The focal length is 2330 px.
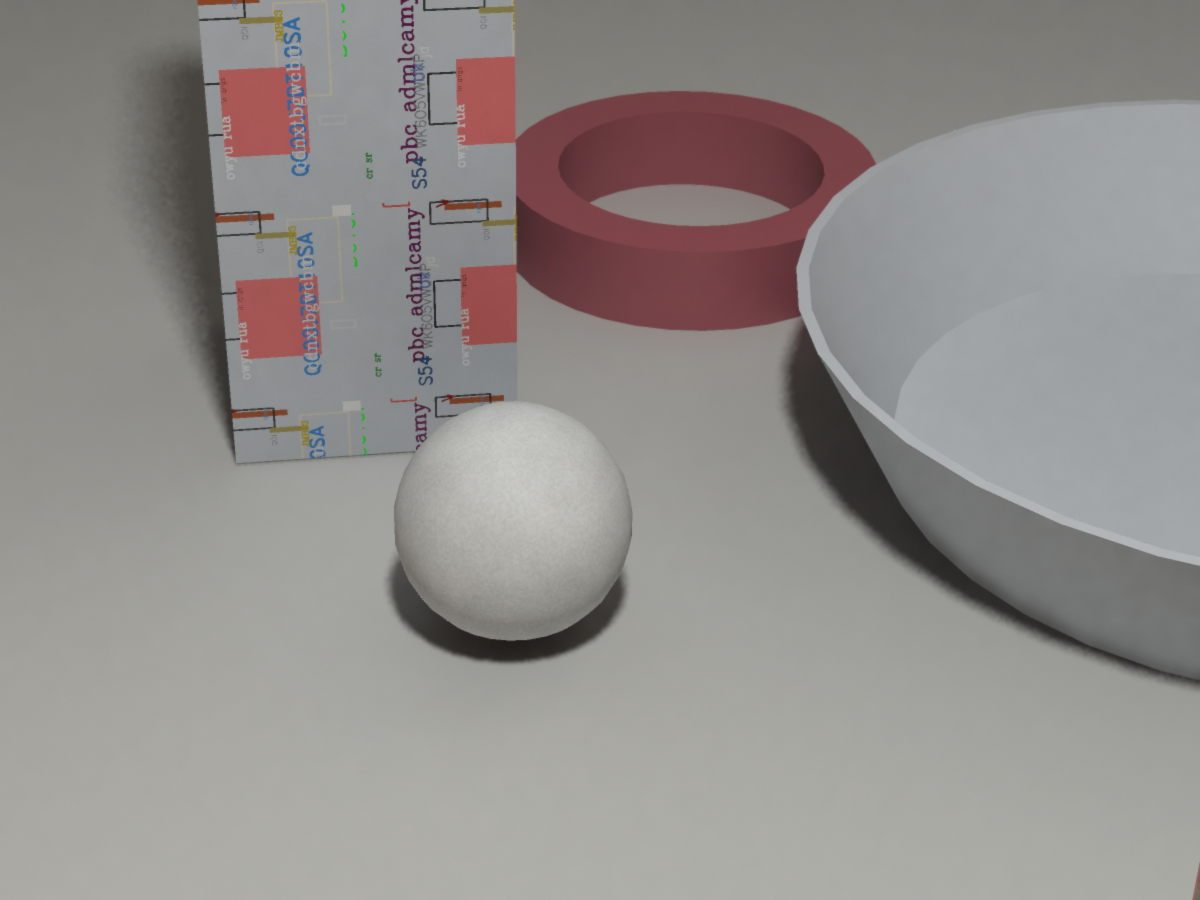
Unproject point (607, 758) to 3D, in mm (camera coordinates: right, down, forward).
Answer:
(2, 64, 480)

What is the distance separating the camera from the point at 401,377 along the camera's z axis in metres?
0.566

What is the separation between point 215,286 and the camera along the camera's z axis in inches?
25.62

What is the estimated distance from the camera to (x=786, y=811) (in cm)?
46.6

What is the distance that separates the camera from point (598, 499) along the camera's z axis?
48.9 centimetres

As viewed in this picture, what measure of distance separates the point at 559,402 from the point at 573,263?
0.052 metres

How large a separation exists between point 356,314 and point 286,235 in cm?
2.7

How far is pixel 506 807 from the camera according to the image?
0.466 metres

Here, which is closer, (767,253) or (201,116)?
(767,253)

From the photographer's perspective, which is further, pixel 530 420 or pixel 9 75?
pixel 9 75

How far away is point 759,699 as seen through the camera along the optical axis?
19.56 inches

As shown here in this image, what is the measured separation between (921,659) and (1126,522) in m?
0.073

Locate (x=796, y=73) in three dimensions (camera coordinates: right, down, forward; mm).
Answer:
(66, -127, 783)

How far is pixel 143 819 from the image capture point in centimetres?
46.2

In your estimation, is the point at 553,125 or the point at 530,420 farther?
the point at 553,125

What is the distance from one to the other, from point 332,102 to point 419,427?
8.9cm

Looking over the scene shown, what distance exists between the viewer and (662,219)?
689mm
